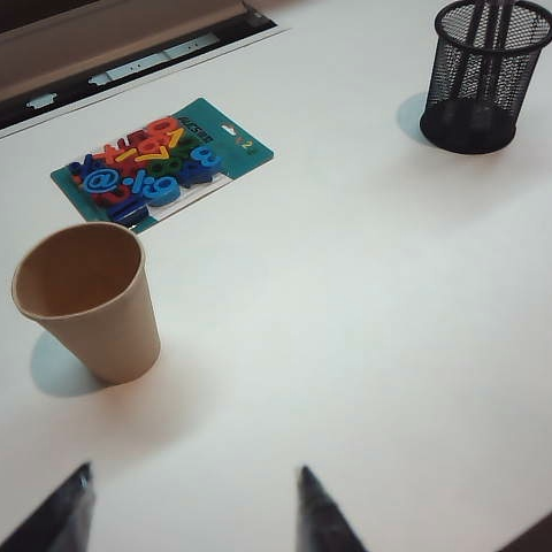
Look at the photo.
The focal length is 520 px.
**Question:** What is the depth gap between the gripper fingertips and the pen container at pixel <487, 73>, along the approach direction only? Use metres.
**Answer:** 0.367 m

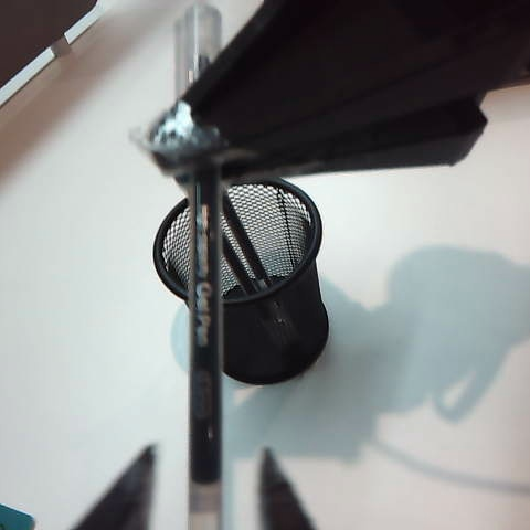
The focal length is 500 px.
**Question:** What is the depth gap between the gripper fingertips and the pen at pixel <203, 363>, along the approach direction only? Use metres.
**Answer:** 0.029 m

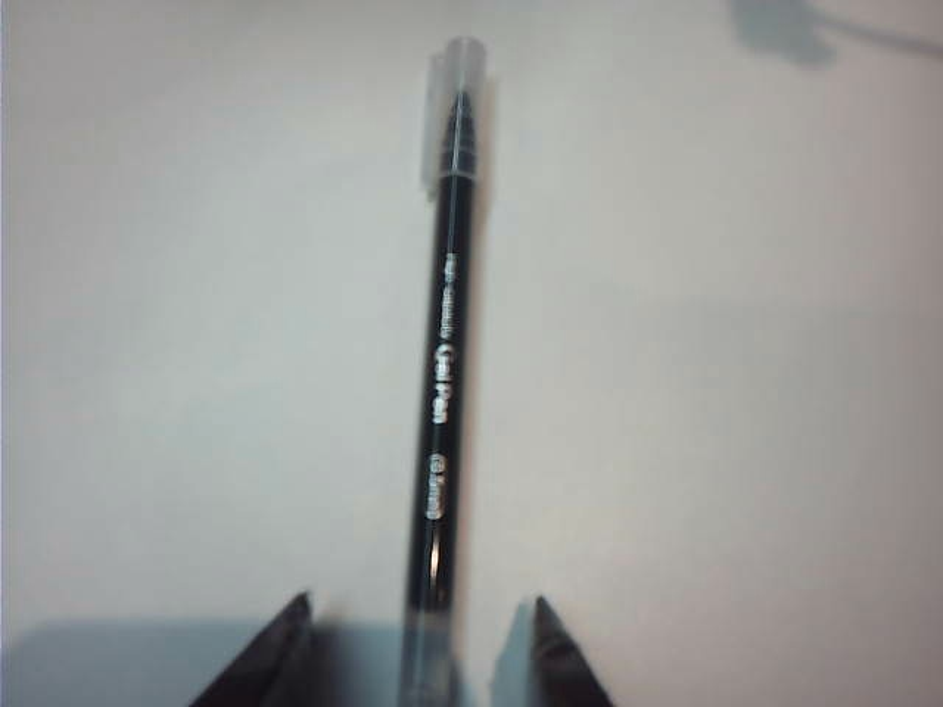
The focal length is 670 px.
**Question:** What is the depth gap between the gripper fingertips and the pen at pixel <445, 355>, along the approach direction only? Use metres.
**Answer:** 0.043 m

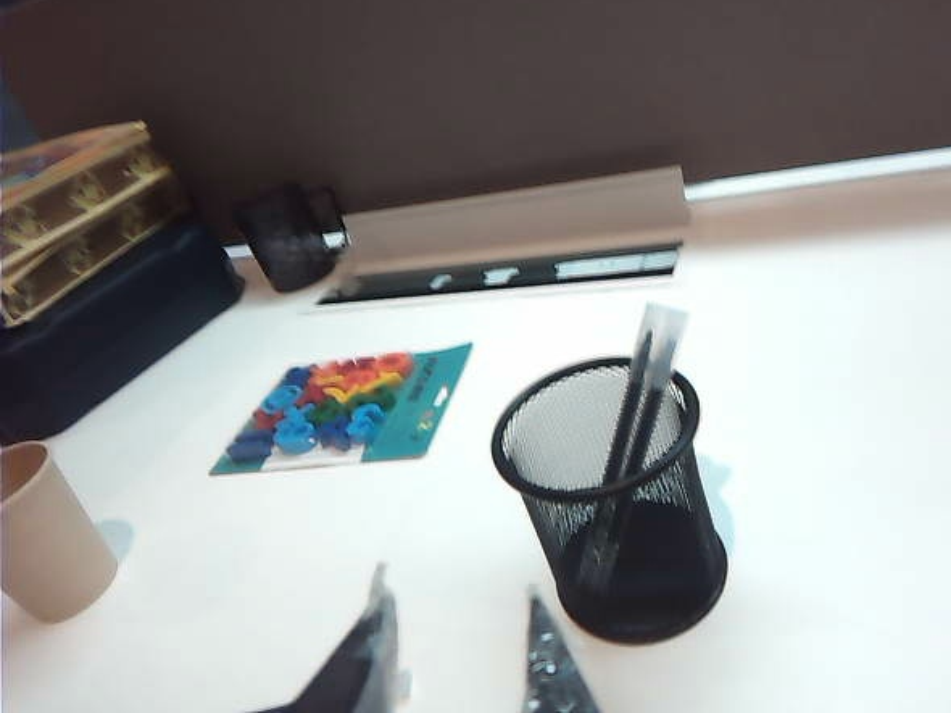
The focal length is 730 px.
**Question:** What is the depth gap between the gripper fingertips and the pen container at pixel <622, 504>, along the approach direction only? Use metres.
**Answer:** 0.144 m

